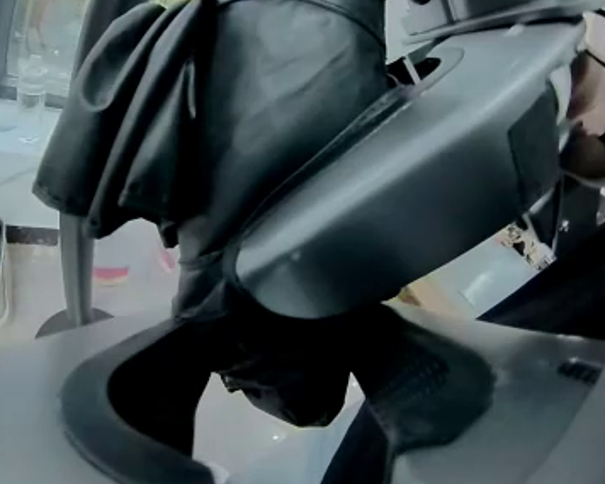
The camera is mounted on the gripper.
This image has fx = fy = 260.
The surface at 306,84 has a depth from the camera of 5.2 cm.
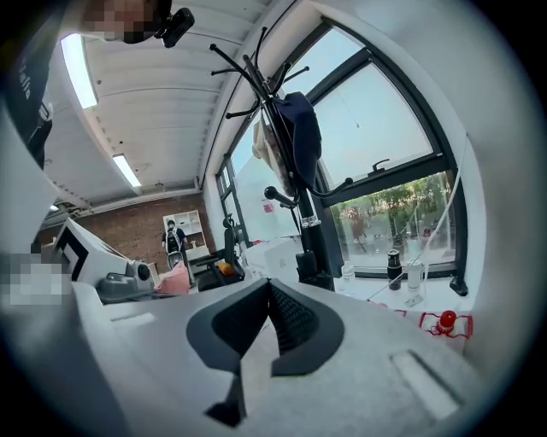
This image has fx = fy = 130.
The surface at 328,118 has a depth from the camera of 78.0 cm.
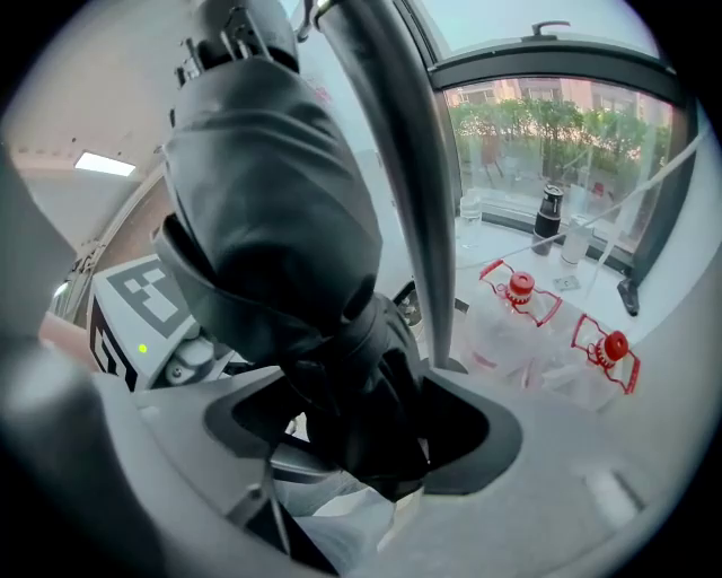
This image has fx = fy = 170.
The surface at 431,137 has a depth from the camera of 8.2 cm.
